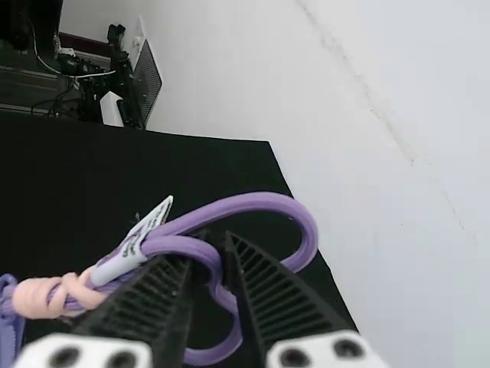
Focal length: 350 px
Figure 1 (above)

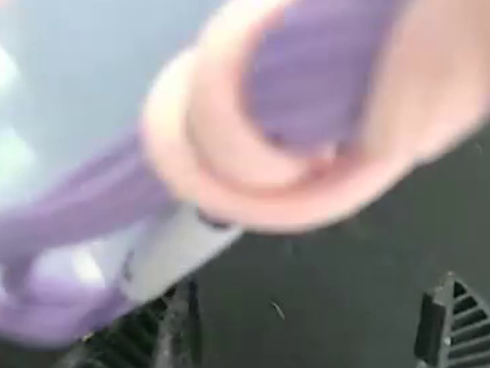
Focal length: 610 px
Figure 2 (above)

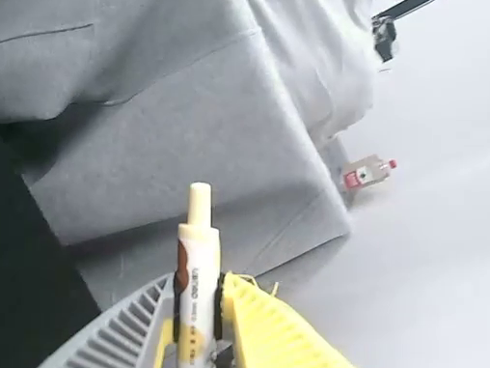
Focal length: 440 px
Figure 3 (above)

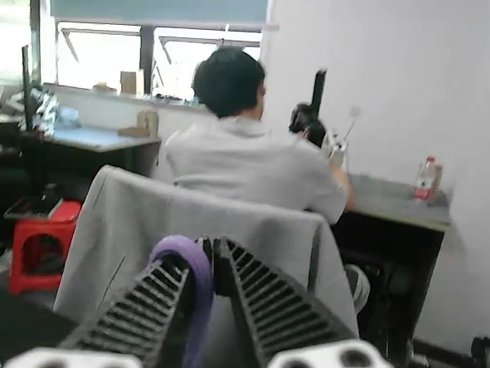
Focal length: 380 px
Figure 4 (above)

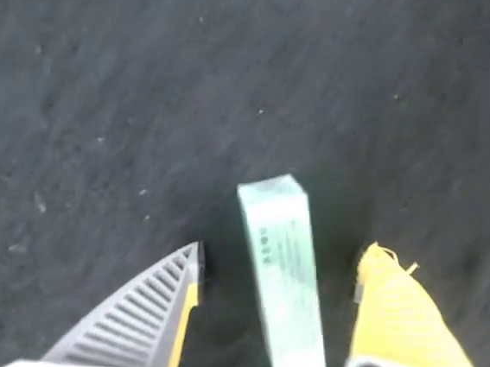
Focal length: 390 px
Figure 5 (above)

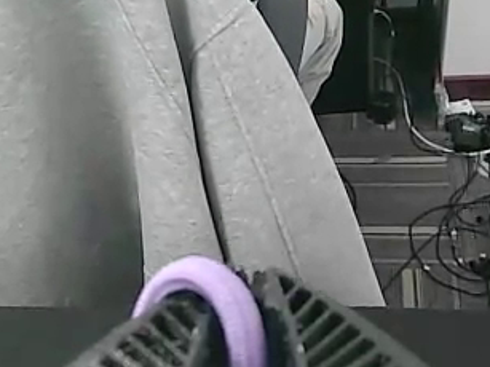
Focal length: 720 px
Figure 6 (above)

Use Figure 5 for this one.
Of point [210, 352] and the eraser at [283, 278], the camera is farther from point [210, 352].
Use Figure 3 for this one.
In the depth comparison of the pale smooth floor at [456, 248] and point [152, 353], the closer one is point [152, 353].
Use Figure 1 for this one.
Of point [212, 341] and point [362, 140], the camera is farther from point [362, 140].
